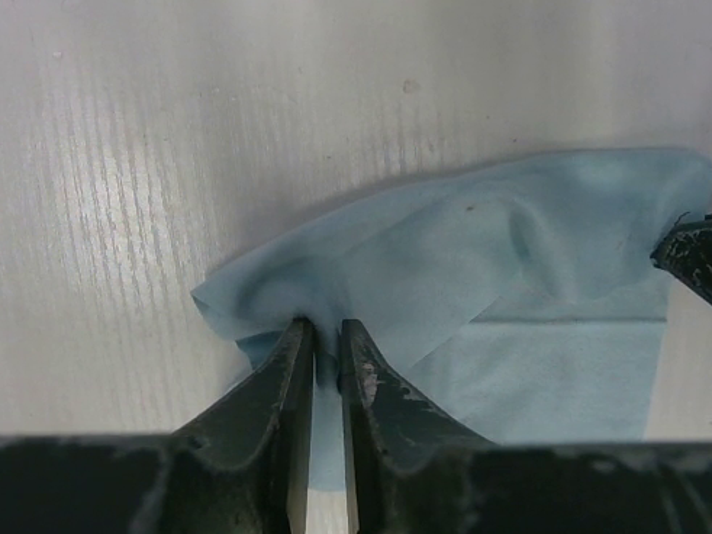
Prompt: What is the depth value of pixel (x=502, y=269)? Tell me briefly.
Response: Roughly 15.3 centimetres.

Prompt: Distance of pixel (x=228, y=80) from the lens? Tell me briefly.
Response: Pixel (x=228, y=80) sits about 13.3 centimetres away.

Prompt: Tell me if pixel (x=144, y=256) is beyond 19 centimetres from the camera.
Response: No

Prompt: I want to know how far pixel (x=350, y=269) is from the camera. Tell me briefly.
Response: Maybe 14.8 centimetres.

Prompt: If you measured straight from pixel (x=6, y=173) to pixel (x=144, y=256) with a ruler, what would you get? Tell me briefly.
Response: approx 3.7 centimetres

Prompt: i need the depth for pixel (x=154, y=132)
Tell me briefly.
Response: Maybe 13.3 centimetres.

Prompt: Work out how far pixel (x=6, y=173) is from the camera's viewpoint. Tell me briefly.
Response: Roughly 13.0 centimetres.

